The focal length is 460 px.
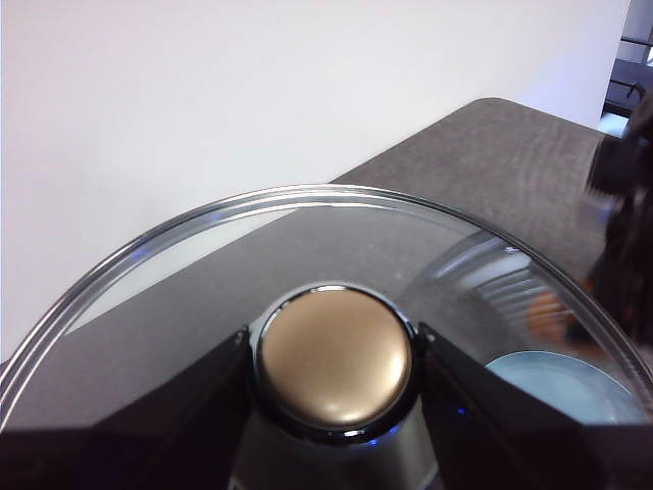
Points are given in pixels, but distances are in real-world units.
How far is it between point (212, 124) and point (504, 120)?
679 mm

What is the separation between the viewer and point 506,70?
3.859ft

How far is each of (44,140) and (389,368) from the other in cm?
62.9

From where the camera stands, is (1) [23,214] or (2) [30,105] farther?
(1) [23,214]

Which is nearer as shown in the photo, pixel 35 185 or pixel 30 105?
pixel 30 105

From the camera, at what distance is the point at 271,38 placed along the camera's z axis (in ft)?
2.362

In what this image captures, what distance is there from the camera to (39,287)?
65.6 centimetres

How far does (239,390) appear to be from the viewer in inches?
4.37

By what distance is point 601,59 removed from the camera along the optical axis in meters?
1.482

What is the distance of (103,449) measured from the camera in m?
0.060

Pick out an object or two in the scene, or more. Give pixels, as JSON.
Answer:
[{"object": "glass lid", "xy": [205, 246]}]

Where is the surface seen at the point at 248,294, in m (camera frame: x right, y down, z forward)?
(-0.131, 0.075, 0.707)

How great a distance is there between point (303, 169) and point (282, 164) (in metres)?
0.056

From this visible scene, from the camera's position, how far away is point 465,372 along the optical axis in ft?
0.325

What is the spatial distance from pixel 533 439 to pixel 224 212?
16.4 centimetres

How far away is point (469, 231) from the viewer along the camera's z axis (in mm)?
215

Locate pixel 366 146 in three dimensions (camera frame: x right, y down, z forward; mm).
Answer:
(69, -209, 974)

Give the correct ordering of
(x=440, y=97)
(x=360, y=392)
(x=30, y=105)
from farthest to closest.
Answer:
1. (x=440, y=97)
2. (x=30, y=105)
3. (x=360, y=392)
